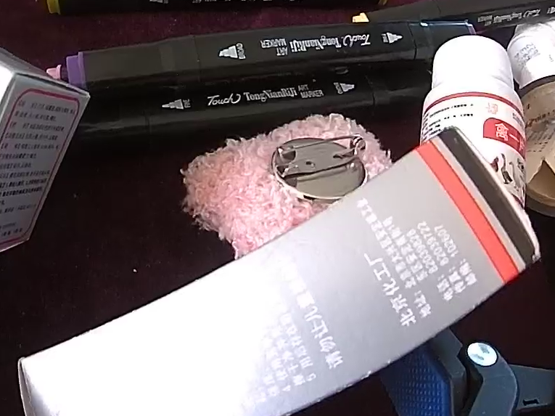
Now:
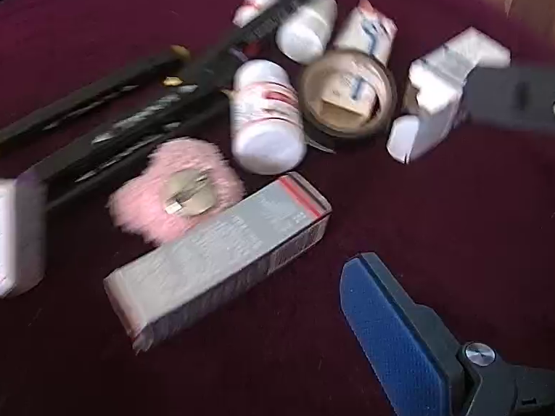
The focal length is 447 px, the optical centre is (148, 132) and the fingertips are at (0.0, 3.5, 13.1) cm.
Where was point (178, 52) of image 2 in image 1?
out of view
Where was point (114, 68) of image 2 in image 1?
out of view
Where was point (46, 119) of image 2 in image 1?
out of view
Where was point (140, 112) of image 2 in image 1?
[299, 40]
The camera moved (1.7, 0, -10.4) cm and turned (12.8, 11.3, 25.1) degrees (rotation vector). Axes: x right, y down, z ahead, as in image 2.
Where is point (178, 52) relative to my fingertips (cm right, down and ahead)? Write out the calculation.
In image 1: out of view, so can't triangulate
Depth by eye ~ 30.6 cm
Right of the camera = (x - centre x) * depth / focal length = (178 - 148) * 30.6 / 447 = 2.1 cm
Down from the camera = (y - centre y) * depth / focal length = (52 - 132) * 30.6 / 447 = -5.5 cm
Offset = (right, down, depth) - fingertips = (2.1, -5.5, 30.6) - (0.0, 3.5, 13.1) = (2.1, -9.0, 17.5) cm
Between the fingers? no
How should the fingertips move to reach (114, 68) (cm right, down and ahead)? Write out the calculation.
In image 1: out of view, so can't triangulate
Depth by eye ~ 32.9 cm
Right of the camera = (x - centre x) * depth / focal length = (114 - 148) * 32.9 / 447 = -2.5 cm
Down from the camera = (y - centre y) * depth / focal length = (68 - 132) * 32.9 / 447 = -4.7 cm
Offset = (right, down, depth) - fingertips = (-2.5, -4.7, 32.9) - (0.0, 3.5, 13.1) = (-2.5, -8.2, 19.8) cm
Between the fingers? no
